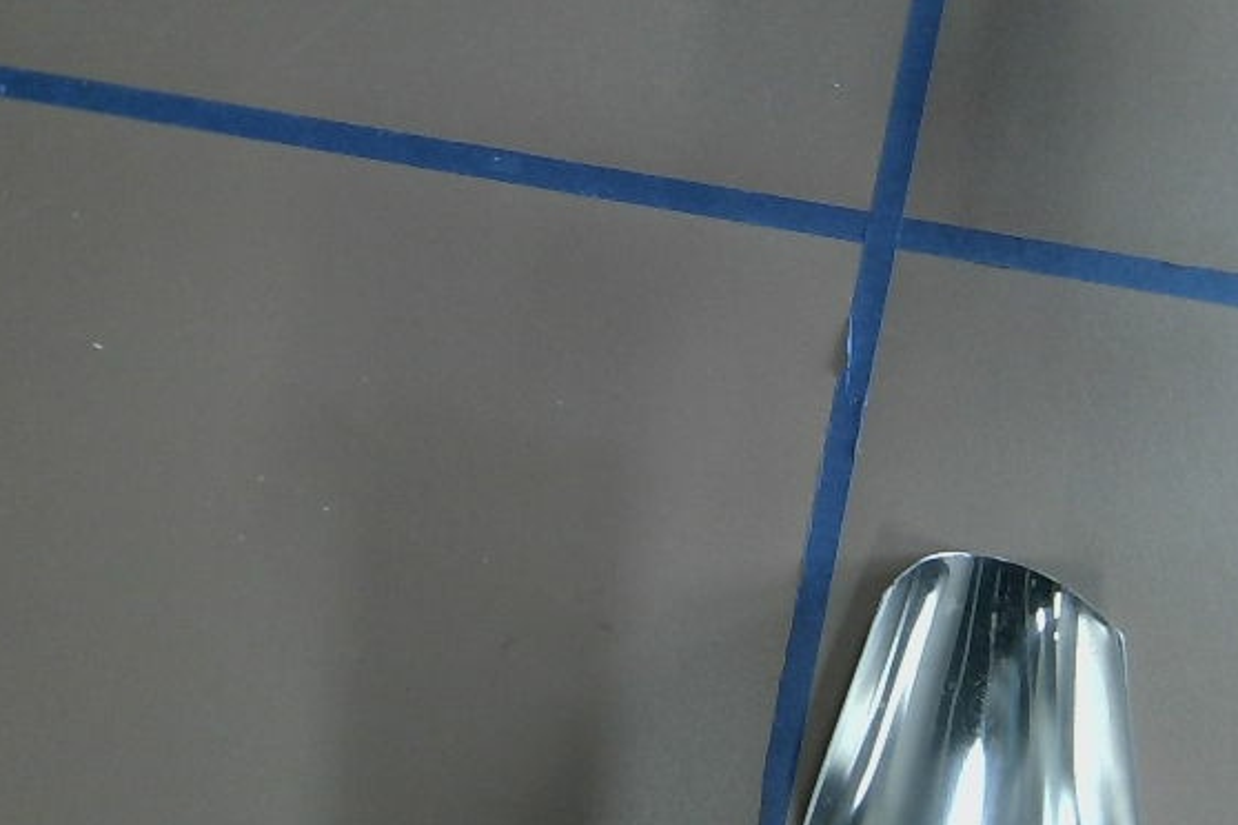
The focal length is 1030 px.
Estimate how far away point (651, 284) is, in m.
0.322
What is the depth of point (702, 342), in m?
0.321
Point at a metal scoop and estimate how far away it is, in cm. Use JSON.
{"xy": [970, 772], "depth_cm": 30.7}
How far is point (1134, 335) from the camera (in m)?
0.314
